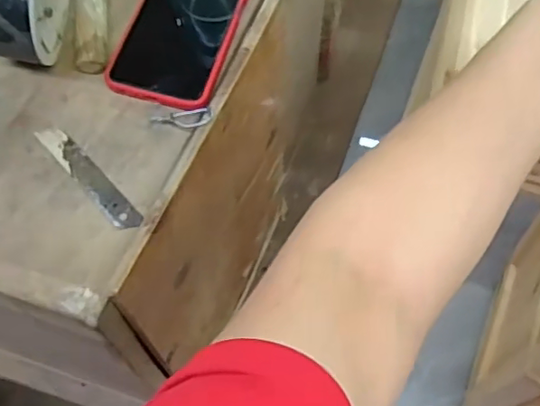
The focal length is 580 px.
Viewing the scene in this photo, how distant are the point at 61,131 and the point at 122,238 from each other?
0.317ft

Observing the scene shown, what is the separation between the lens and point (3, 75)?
1.459 feet

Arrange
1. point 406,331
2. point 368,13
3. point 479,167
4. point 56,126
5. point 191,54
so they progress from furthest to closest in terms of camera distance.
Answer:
point 368,13, point 191,54, point 56,126, point 479,167, point 406,331

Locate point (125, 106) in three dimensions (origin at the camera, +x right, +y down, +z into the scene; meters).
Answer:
(-0.104, -0.070, 0.435)

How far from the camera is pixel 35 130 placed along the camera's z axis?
1.398 feet

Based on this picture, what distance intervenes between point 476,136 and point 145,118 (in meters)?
0.245

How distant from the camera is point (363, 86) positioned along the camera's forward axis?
964 millimetres

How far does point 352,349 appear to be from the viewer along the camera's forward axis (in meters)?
0.233

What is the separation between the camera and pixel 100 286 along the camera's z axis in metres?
0.378

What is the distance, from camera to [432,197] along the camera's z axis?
0.895 feet

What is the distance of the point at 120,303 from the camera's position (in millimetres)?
377

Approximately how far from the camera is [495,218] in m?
0.301

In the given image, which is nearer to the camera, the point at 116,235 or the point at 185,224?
the point at 116,235

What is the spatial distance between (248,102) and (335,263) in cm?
26.7

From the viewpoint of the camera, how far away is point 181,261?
463 millimetres

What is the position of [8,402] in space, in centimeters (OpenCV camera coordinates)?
(-49.7, 38.3, 114.1)

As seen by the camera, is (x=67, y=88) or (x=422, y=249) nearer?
(x=422, y=249)

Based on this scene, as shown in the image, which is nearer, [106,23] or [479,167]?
[479,167]

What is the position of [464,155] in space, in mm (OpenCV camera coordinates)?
(96, -23, 282)

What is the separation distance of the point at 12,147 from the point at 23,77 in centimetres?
5.8

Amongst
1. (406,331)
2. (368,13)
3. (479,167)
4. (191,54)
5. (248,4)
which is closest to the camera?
(406,331)

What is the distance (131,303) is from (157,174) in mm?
91

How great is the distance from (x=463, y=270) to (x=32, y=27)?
31.5 cm
